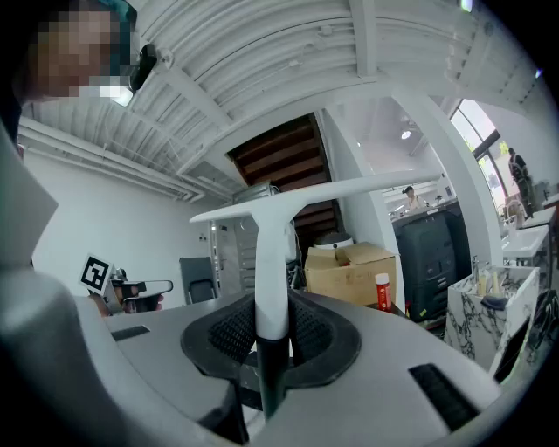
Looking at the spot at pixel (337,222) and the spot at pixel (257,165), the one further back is the spot at pixel (337,222).
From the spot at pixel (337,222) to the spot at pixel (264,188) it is 1.9 metres.
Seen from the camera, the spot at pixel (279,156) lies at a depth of 1.8 metres.
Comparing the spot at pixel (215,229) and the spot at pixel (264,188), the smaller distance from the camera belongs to the spot at pixel (264,188).
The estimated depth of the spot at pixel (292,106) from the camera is 1.1 metres.
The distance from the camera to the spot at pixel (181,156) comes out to 1.6 metres.
